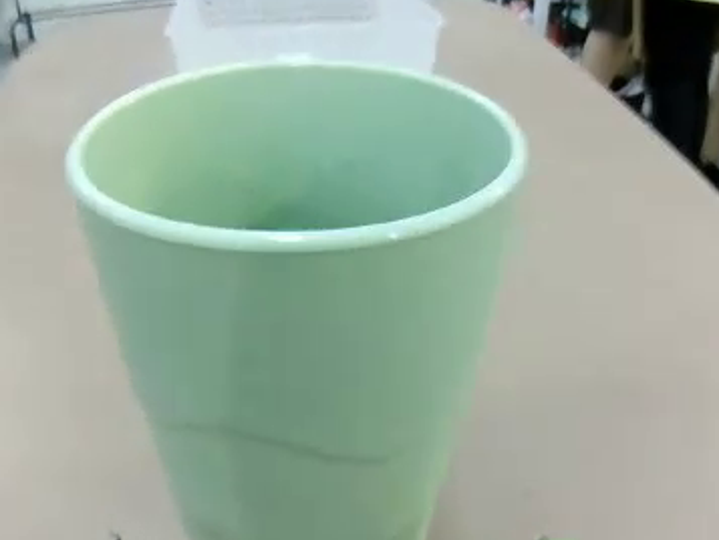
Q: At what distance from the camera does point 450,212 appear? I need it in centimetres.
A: ~11.1 centimetres
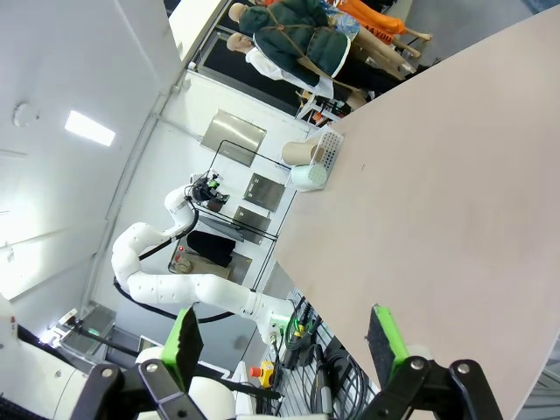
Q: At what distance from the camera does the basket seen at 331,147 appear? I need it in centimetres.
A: ~100.4 centimetres
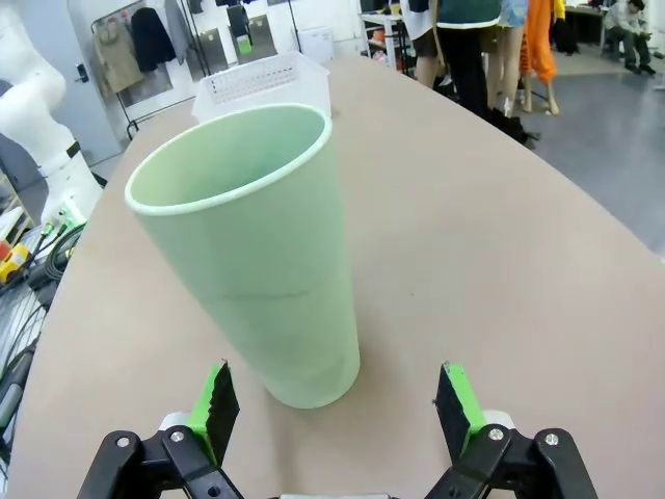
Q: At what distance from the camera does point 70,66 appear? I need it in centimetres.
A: ~259.4 centimetres
